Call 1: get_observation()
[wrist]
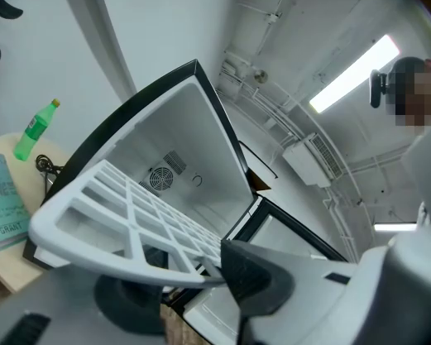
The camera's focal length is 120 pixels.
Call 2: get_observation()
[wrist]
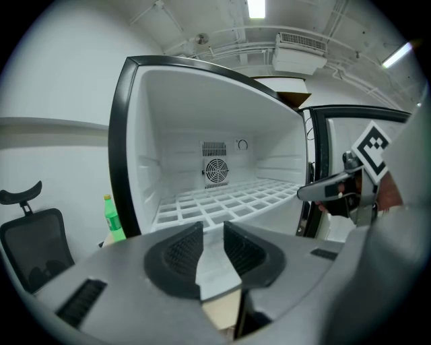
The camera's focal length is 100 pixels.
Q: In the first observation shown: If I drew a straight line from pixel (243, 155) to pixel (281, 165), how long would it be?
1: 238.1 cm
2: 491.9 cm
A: 1
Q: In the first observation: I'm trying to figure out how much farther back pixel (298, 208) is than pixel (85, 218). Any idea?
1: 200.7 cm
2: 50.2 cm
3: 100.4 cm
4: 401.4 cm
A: 1
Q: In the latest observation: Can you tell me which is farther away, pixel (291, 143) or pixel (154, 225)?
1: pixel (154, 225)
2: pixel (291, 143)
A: 2
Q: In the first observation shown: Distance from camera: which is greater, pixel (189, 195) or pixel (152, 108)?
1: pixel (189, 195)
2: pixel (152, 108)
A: 1
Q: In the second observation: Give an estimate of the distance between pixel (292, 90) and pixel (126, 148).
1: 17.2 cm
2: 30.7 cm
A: 2
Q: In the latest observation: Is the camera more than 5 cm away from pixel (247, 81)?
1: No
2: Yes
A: 2
